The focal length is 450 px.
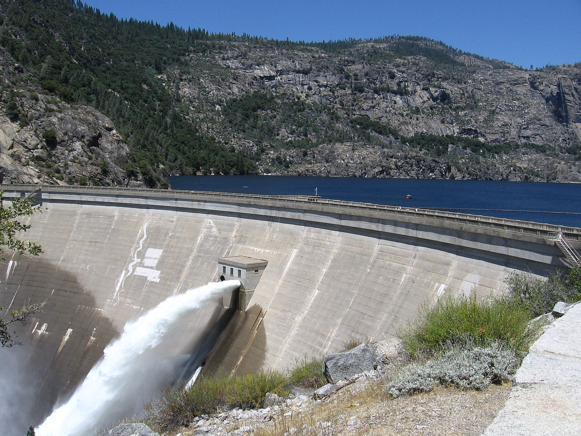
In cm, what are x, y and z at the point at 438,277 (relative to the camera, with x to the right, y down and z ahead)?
(773, 309, 2364)

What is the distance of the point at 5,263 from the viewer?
41.4 meters

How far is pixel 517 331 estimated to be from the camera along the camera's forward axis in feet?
39.9

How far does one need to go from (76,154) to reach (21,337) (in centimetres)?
4998

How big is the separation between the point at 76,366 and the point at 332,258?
785 inches

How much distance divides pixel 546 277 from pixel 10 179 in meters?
67.2

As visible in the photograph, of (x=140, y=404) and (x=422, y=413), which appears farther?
(x=140, y=404)

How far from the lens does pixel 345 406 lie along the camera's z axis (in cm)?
1213

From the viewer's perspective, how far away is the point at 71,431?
2481cm

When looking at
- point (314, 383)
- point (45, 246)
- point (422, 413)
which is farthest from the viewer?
point (45, 246)

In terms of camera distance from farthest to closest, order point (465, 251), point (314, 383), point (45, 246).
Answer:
point (45, 246), point (465, 251), point (314, 383)

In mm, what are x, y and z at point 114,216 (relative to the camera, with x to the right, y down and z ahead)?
(-17239, -166, 44312)

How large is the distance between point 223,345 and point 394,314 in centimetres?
1103

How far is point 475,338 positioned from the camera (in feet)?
42.0

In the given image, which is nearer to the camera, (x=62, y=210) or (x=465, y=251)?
(x=465, y=251)

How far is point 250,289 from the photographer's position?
3084cm

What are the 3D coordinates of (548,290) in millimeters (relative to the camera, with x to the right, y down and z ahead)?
(10425, 2947, 18344)

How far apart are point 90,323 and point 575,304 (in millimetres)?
32923

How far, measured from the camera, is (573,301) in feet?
56.5

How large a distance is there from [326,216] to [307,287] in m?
5.26

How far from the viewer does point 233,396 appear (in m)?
16.8

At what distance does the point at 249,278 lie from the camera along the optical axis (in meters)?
30.9

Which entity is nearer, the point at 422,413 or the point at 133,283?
the point at 422,413
